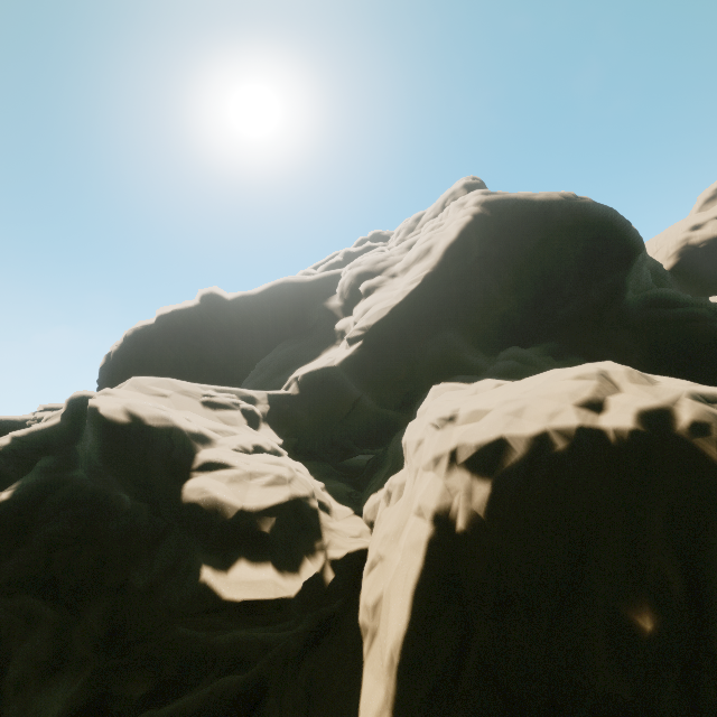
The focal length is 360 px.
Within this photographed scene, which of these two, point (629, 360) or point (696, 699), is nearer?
point (696, 699)

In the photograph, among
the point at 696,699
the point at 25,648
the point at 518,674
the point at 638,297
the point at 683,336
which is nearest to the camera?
the point at 696,699

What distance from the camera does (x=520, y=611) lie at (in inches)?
262

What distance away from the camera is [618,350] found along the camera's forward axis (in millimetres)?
18156

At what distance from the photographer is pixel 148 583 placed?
720 cm

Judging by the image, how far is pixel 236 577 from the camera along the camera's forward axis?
677cm

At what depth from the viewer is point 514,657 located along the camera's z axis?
638cm

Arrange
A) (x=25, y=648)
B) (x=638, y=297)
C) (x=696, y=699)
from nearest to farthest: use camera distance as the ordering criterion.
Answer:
(x=696, y=699), (x=25, y=648), (x=638, y=297)

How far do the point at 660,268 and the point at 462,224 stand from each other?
3562 centimetres

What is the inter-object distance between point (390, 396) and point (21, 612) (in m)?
12.5

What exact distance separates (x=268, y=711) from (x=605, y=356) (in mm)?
19485

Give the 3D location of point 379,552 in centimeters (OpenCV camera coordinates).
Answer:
(53, 493, 909)

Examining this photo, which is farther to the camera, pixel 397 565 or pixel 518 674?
pixel 397 565

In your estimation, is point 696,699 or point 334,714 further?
point 334,714

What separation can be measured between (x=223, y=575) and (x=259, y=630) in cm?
240

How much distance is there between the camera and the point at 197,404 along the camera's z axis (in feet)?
43.9

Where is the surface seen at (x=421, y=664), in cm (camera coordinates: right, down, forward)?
(115, 558, 653)

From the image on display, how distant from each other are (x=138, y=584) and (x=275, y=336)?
85.5 ft

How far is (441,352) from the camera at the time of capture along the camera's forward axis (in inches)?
634

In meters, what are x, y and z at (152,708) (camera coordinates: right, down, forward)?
(-4.62, 7.87, 8.05)

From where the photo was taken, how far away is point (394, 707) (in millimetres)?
6266

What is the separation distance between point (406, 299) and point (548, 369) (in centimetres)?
796

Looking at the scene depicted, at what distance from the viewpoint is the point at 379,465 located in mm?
15828
